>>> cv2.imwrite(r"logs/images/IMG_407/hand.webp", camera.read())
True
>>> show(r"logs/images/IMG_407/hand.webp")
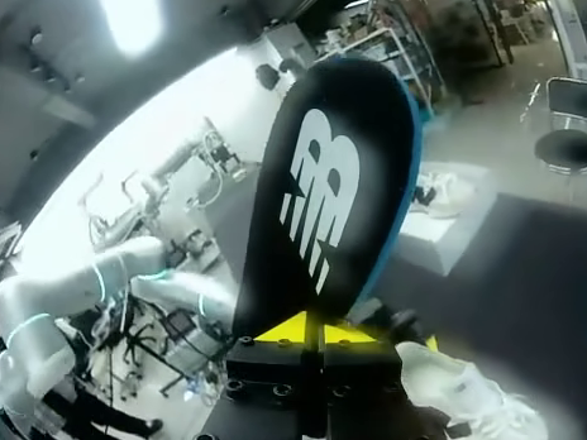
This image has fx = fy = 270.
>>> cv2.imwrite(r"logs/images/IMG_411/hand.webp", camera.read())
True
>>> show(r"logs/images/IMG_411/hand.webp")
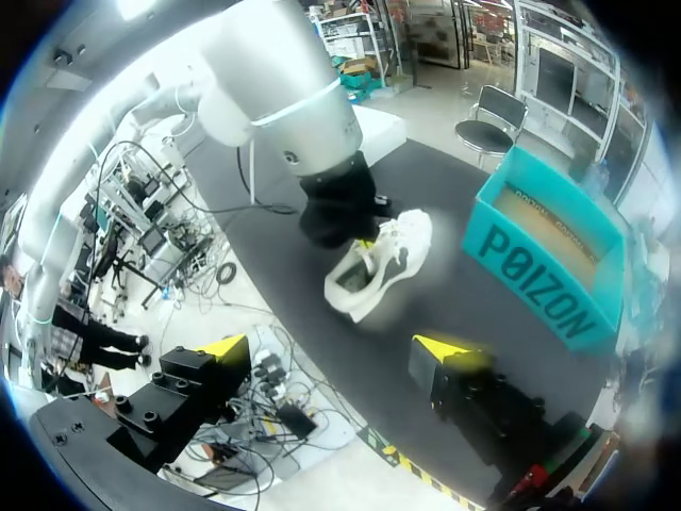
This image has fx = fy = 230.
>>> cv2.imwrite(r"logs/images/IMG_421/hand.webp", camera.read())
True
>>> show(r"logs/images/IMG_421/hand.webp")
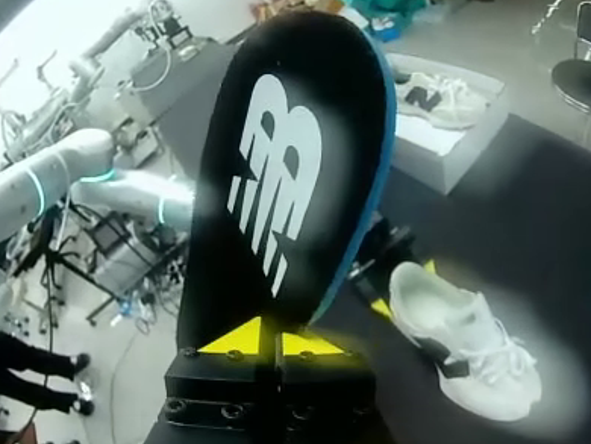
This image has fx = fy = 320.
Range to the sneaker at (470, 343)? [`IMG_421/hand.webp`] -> 32.2 cm
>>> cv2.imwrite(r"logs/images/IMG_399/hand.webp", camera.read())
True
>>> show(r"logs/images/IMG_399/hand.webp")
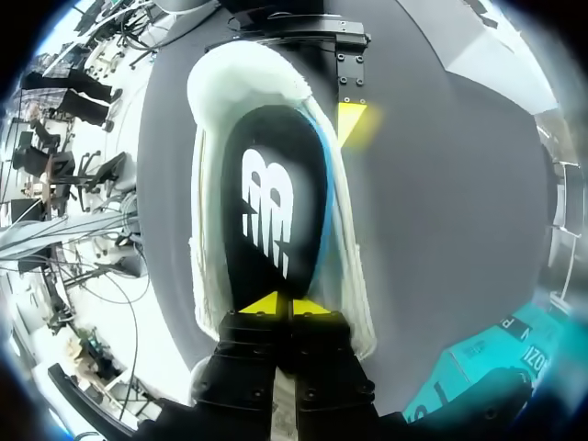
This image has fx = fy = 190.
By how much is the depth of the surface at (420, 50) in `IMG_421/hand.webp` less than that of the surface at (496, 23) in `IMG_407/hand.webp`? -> 40.7 cm
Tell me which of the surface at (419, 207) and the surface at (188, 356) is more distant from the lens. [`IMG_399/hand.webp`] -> the surface at (188, 356)
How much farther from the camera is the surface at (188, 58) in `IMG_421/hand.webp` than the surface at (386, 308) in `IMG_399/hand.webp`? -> 198.3 cm
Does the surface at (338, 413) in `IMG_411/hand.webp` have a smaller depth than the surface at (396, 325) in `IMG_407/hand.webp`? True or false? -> false
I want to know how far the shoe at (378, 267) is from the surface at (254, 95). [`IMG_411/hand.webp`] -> 33.3 cm
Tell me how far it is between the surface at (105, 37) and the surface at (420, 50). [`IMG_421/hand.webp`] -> 236.6 cm
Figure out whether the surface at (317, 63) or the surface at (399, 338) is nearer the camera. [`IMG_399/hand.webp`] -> the surface at (317, 63)
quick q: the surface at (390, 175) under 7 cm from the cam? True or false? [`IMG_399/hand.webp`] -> false
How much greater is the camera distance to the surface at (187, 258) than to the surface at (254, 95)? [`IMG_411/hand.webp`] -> 161.8 cm
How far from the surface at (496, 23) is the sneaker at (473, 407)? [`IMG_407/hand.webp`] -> 559.6 cm
